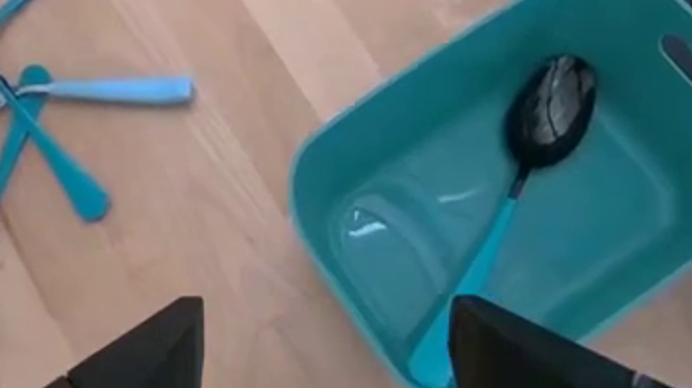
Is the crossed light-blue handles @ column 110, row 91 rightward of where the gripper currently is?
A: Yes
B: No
B: No
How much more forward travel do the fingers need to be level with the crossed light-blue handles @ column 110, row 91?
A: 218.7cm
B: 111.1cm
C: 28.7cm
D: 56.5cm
C: 28.7cm
